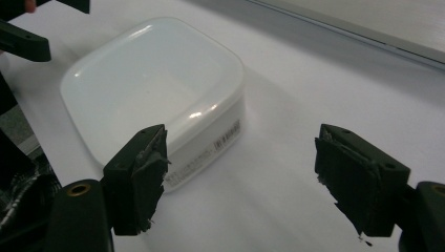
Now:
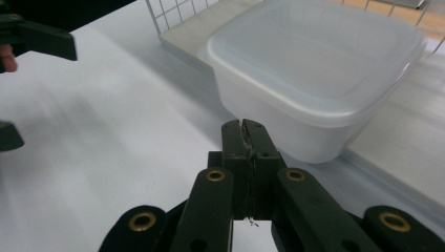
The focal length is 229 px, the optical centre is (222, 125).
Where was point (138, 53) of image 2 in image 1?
out of view
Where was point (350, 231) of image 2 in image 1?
on the gripper
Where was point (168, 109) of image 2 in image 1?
[194, 20]
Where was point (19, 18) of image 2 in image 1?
moved
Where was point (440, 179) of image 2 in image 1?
[401, 27]
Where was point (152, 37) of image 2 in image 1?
out of view
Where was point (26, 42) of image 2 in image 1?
moved
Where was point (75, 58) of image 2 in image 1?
out of view
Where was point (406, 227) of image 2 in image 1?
on the gripper
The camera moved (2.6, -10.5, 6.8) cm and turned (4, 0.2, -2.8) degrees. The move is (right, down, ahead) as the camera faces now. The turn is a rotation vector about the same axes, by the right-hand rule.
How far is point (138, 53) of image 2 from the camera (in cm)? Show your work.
Same point in image 1: out of view, so can't triangulate
Depth by eye ≈ 32.0 cm
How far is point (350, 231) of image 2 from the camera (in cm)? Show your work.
Same point in image 1: it moves with the camera, so can't triangulate
Depth by eye ≈ 5.0 cm
